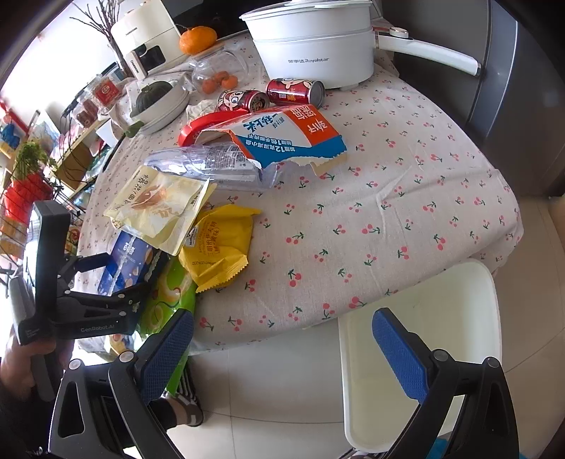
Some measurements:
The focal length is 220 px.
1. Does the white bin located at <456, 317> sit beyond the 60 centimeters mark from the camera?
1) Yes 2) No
2
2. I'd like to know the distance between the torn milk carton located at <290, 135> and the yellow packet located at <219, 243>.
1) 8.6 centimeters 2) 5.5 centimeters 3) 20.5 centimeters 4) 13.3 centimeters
4
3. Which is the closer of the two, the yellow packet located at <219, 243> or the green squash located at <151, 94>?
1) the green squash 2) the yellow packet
2
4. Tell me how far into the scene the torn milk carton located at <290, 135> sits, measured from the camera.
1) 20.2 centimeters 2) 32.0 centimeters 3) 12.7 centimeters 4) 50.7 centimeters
1
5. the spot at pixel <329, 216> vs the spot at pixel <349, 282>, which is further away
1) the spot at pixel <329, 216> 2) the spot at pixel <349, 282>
1
